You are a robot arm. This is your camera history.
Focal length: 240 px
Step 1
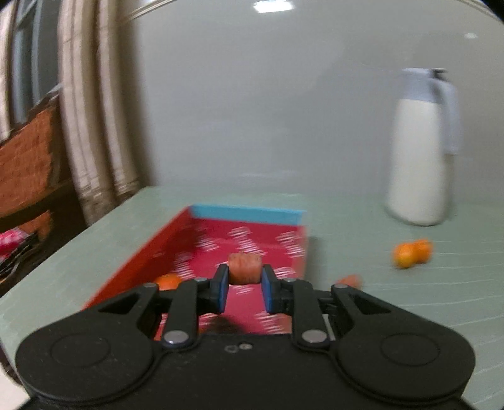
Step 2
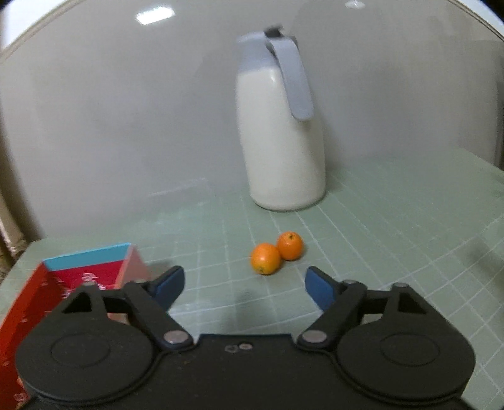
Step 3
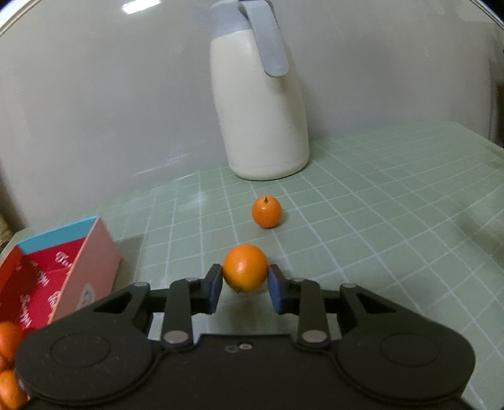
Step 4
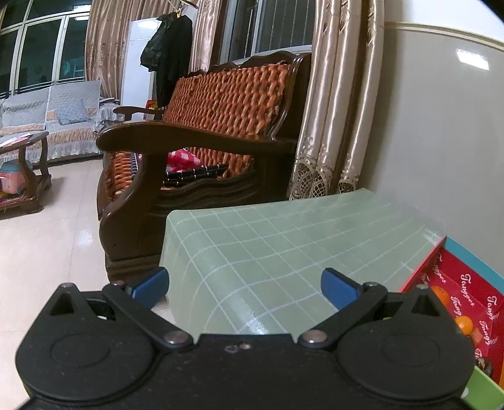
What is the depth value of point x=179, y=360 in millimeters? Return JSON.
{"result_mm": 50}
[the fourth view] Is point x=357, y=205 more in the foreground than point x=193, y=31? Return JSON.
{"result": true}
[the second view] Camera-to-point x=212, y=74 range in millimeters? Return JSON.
{"result_mm": 377}
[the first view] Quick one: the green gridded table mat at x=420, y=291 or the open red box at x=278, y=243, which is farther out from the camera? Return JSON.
{"result": "open red box"}
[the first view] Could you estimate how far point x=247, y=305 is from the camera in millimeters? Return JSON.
{"result_mm": 229}
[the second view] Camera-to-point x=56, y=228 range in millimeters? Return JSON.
{"result_mm": 468}
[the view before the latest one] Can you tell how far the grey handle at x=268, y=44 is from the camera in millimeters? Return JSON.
{"result_mm": 197}
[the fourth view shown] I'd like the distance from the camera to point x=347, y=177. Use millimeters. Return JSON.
{"result_mm": 609}
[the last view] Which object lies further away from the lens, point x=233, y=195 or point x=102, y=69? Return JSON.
{"result": "point x=102, y=69"}
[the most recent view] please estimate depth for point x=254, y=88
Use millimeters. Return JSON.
{"result_mm": 811}
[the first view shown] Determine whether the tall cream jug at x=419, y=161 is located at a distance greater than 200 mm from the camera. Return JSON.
{"result": true}
